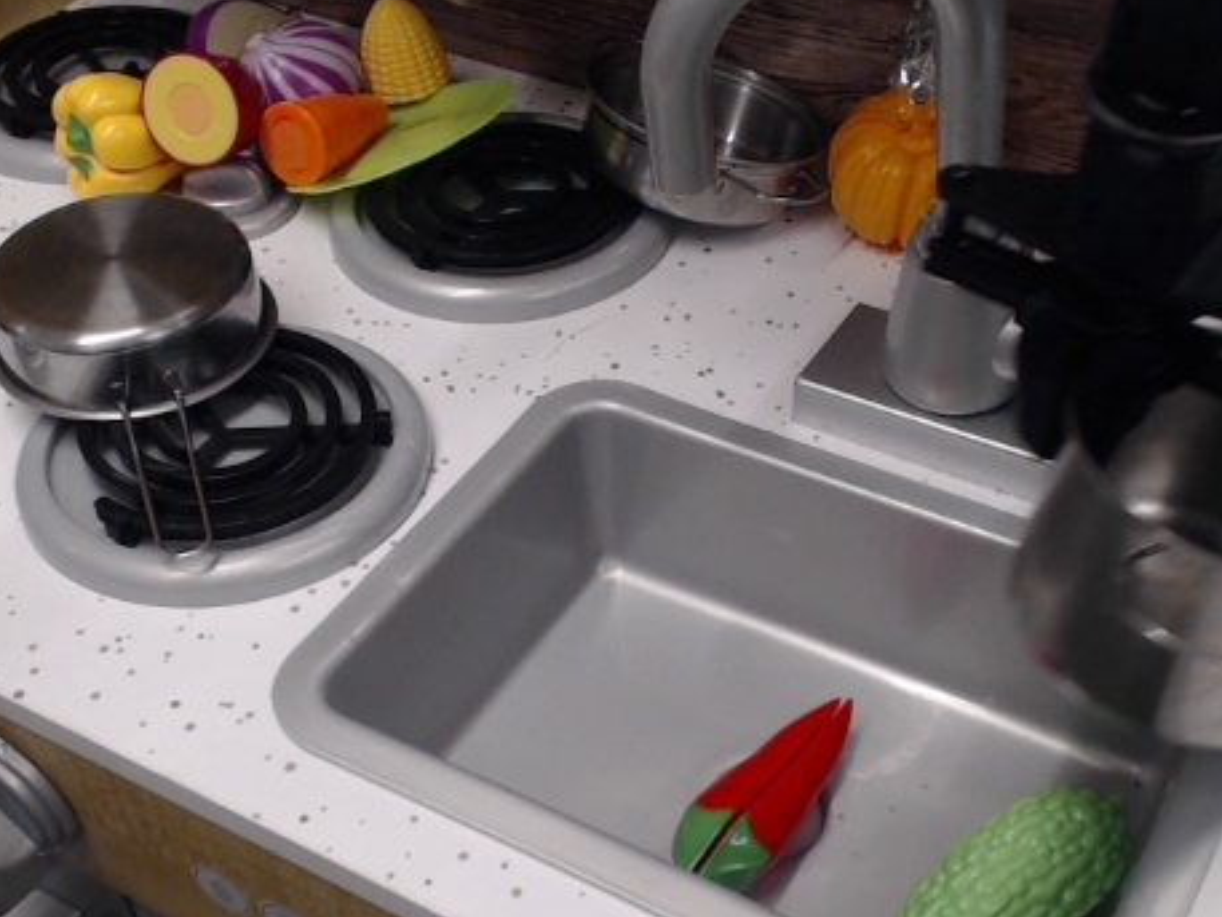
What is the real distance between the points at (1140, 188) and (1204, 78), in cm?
3.2
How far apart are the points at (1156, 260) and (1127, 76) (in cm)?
4.4
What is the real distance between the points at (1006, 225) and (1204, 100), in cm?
6.6
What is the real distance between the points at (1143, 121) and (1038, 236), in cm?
5.0
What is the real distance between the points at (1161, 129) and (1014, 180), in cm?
6.4
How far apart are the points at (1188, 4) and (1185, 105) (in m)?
0.022
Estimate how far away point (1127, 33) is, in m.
0.339
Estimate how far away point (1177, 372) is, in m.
0.395
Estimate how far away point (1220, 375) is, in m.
0.388
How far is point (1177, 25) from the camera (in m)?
0.329
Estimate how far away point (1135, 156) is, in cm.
35.5
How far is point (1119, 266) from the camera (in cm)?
37.7
